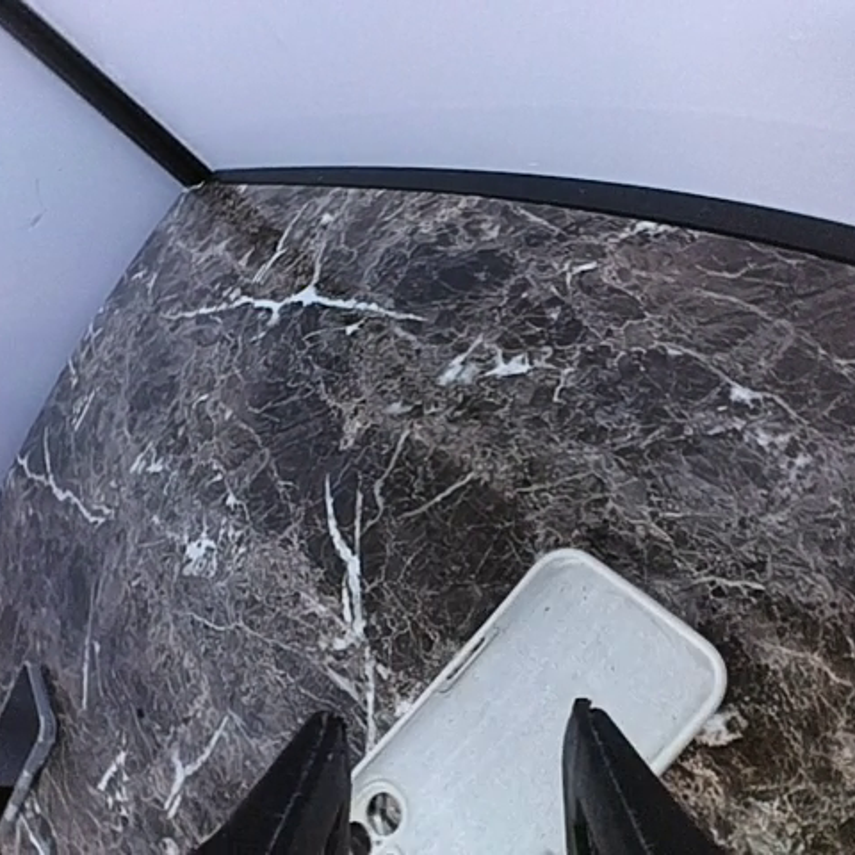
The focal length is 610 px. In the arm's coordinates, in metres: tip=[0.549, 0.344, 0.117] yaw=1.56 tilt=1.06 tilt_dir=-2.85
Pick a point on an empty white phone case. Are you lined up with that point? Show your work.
Empty white phone case: pixel (545, 715)
Where the gripper would land, going straight down: (609, 740)
Offset right in the picture ≈ -0.019 m
Offset up in the picture ≈ 0.010 m
Picture right, in the arm's axes = (cos(yaw), sin(yaw)) = (cos(1.56), sin(1.56)) = (0.011, 1.000)
Picture up, in the arm's axes = (-sin(yaw), cos(yaw)) = (-1.000, 0.011)
Move = offset right · picture right + offset up · picture up = -0.019 · (0.011, 1.000) + 0.010 · (-1.000, 0.011) = (-0.010, -0.019) m
New position = tip + move = (0.549, 0.344) + (-0.010, -0.019) = (0.539, 0.325) m
Length of the move = √((-0.010)² + (-0.019)²) = 0.021 m
Lined up (within 0.02 m)? 0.021 ≥ 0.02, so no
